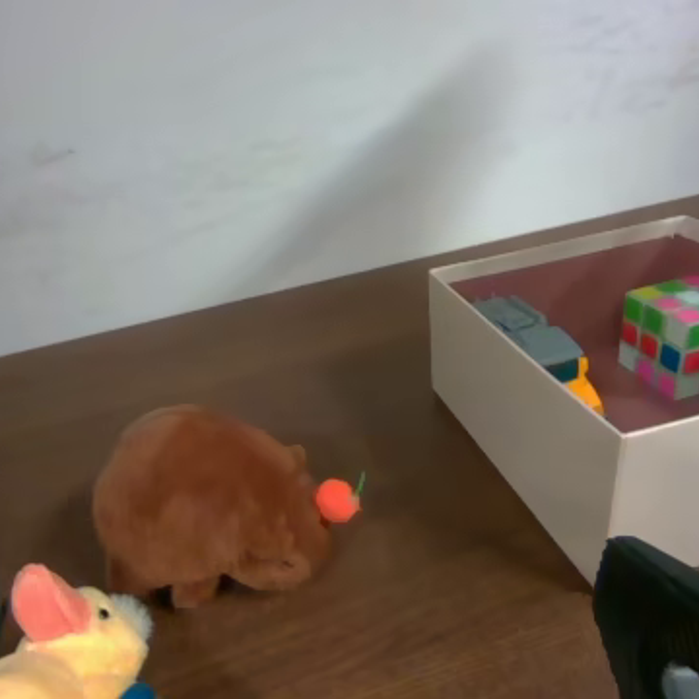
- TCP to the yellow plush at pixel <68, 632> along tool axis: 10.2 cm
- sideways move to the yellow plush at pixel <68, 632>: left: 9.2 cm
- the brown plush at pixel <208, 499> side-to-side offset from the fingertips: left: 4.2 cm
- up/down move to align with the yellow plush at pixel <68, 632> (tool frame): down: 13.6 cm
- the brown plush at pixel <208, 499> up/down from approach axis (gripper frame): down: 11.2 cm
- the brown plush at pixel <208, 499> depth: 28.3 cm
